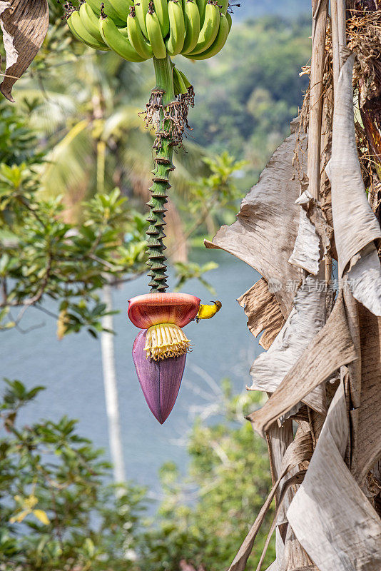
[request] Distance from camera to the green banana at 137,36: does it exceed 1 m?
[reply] Yes.
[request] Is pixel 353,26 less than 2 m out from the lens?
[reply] Yes.
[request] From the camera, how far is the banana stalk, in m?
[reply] Looks like 1.55 m.
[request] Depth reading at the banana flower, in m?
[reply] Around 1.54 m.
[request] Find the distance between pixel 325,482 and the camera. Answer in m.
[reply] Somewhere near 1.52 m.
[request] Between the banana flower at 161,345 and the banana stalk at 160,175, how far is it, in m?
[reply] I get 0.34 m.
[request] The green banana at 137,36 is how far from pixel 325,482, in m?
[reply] My estimate is 0.95 m.
